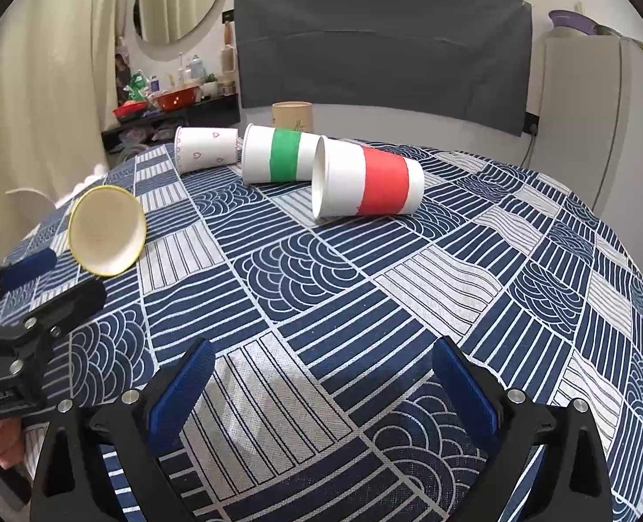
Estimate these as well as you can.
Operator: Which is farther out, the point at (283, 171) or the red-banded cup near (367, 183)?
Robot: The point at (283, 171)
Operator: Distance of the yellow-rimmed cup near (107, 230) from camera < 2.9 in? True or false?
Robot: False
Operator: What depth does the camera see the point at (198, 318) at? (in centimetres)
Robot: About 15.5 cm
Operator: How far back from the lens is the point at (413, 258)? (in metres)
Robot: About 0.199 m
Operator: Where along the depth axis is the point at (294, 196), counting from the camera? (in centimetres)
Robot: About 27.8 cm
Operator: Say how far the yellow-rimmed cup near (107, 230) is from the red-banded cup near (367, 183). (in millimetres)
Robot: About 221 mm
